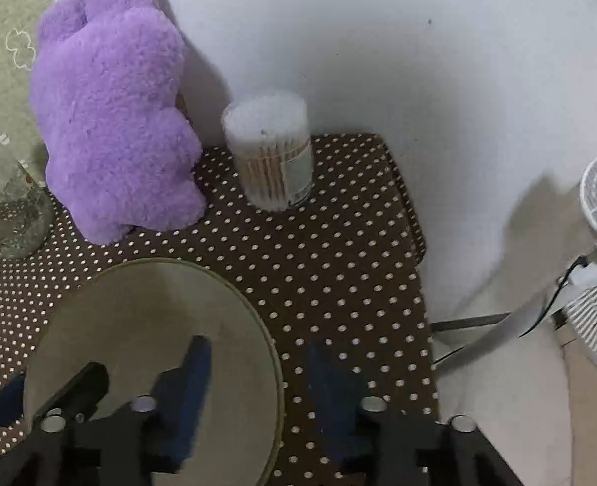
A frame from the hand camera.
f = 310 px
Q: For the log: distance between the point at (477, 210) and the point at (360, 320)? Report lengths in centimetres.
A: They're about 32.8cm apart.
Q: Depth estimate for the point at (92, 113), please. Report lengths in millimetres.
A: Its depth is about 150mm.
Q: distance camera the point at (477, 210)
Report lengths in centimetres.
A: Somewhere near 39.5cm.
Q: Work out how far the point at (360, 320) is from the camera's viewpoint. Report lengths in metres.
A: Roughly 0.178m from the viewpoint.
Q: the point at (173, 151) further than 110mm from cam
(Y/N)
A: Y
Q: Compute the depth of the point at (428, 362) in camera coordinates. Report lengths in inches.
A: 6.3in, roughly.
